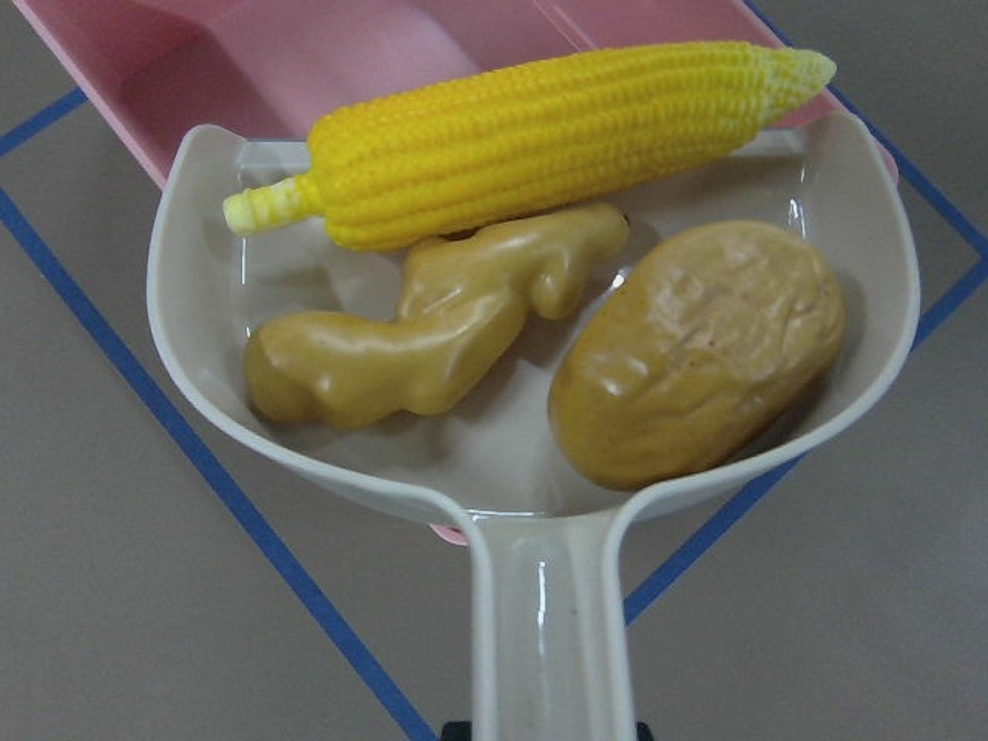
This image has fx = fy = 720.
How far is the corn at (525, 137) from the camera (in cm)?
22.2
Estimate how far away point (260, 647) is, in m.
0.335
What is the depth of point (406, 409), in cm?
20.7
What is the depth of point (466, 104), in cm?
20.6
